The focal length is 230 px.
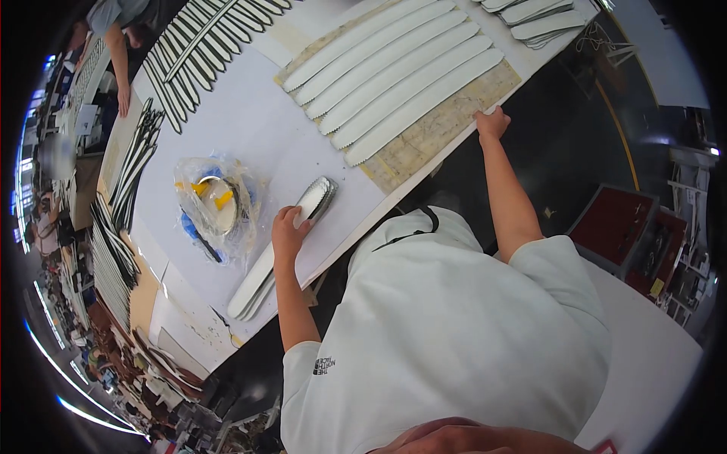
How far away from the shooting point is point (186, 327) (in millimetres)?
723

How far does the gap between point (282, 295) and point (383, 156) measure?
0.404 meters

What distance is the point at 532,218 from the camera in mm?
344

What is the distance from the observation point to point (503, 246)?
35.5 centimetres

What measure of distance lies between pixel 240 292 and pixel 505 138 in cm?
176.5

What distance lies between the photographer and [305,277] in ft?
2.114

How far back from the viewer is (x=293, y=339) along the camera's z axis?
425mm

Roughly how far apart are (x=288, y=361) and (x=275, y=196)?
415 mm

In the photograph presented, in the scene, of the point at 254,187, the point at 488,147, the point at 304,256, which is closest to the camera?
the point at 488,147

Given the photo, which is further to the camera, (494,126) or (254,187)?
(254,187)

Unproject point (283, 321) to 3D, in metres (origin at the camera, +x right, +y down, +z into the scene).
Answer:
(-0.183, 0.216, 0.440)

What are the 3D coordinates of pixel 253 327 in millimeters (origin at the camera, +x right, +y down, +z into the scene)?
(-411, 382, 687)

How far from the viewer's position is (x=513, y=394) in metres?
0.123

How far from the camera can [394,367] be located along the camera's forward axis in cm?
20.0

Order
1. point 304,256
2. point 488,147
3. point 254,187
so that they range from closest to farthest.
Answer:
point 488,147
point 254,187
point 304,256

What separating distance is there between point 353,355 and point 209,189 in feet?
1.964

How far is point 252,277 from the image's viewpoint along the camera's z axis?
636mm

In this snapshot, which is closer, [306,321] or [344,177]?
[306,321]

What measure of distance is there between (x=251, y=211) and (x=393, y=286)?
1.355 ft

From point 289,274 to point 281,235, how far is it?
8.8cm

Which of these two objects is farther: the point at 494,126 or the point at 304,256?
the point at 304,256

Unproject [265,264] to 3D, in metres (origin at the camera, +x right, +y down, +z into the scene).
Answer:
(-0.303, 0.131, 0.626)

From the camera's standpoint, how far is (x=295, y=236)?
51.8 centimetres
